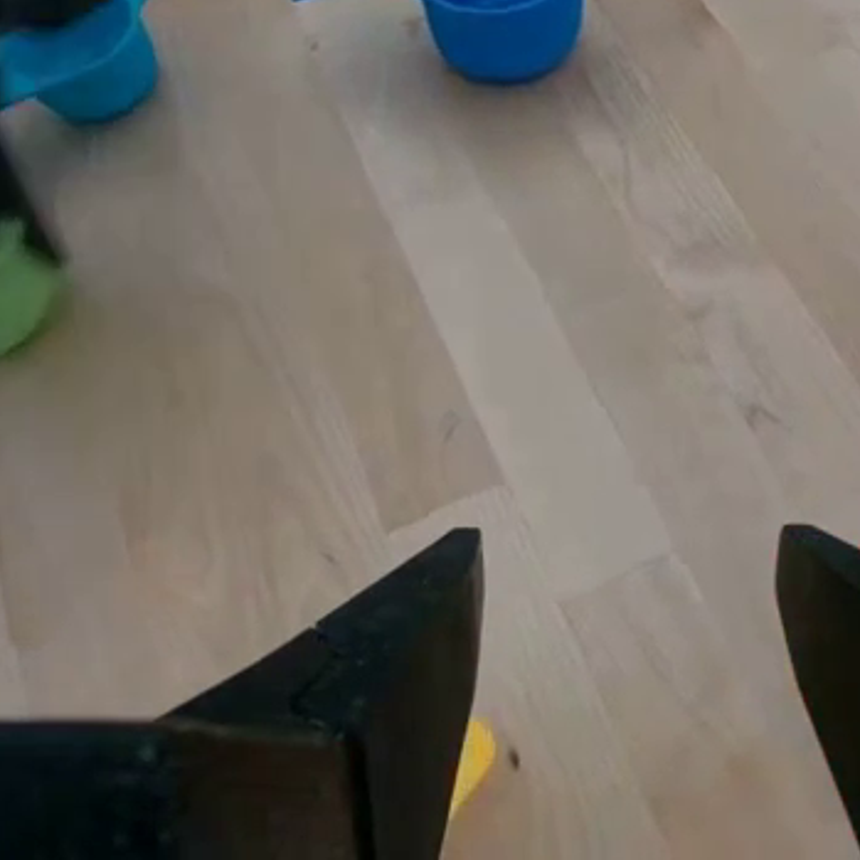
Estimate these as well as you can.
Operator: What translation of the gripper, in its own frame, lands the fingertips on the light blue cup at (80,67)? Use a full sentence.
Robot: Relative to the gripper's fingertips, the light blue cup at (80,67) is positioned 8.8 inches to the left, 3.2 inches up and 11.6 inches forward.
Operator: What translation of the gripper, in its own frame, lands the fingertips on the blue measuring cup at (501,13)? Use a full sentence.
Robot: Relative to the gripper's fingertips, the blue measuring cup at (501,13) is positioned 1.3 inches to the left, 3.9 inches up and 11.1 inches forward.
